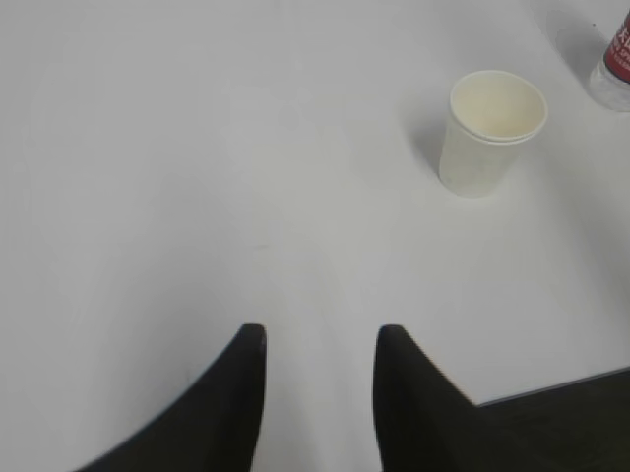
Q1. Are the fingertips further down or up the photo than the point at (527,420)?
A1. The fingertips are further up in the photo.

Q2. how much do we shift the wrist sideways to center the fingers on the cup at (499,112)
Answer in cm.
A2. 14.4 cm to the right to line up with the cup at (499,112).

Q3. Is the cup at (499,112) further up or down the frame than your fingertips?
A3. The cup at (499,112) is further up in the frame.

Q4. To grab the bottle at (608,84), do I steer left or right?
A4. Looks like right.

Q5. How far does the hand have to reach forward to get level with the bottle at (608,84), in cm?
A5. Roughly 35.8 cm.

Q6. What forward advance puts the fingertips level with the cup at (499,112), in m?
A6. Estimated 0.297 m.

